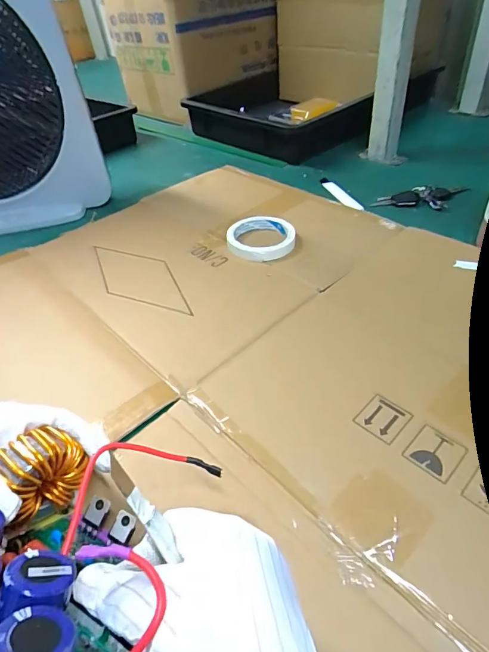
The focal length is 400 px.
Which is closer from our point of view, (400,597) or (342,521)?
(400,597)

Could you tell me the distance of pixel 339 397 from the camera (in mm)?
369

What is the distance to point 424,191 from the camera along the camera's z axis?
641 millimetres

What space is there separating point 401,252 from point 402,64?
0.365m

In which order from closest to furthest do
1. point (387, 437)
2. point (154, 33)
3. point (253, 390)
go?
point (387, 437) < point (253, 390) < point (154, 33)

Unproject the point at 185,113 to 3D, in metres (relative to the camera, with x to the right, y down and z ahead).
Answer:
(-0.151, -0.541, 1.026)

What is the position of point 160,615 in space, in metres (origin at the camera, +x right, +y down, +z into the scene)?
(-0.037, 0.127, 0.177)

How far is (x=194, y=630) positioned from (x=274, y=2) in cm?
122.6

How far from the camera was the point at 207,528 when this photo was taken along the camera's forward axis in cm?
20.9

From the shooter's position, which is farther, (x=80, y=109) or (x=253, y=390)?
(x=80, y=109)

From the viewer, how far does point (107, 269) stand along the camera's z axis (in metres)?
0.555

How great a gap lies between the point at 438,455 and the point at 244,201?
0.498 meters

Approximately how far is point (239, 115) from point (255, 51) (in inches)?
13.22

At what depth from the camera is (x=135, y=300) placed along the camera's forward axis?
0.502 metres

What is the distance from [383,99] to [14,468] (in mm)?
764

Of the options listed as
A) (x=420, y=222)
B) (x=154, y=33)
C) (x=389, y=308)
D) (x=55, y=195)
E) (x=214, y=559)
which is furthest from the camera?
(x=154, y=33)

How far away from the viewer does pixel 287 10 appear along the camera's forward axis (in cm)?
97.5

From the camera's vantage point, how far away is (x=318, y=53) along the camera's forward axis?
1009 mm

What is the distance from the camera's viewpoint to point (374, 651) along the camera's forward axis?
0.238m

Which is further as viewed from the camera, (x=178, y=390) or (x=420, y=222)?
(x=420, y=222)

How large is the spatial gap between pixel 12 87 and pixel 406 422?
663mm

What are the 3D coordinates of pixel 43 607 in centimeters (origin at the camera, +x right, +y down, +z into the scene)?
(-8.3, 11.6, 16.7)

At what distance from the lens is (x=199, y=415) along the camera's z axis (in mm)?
369
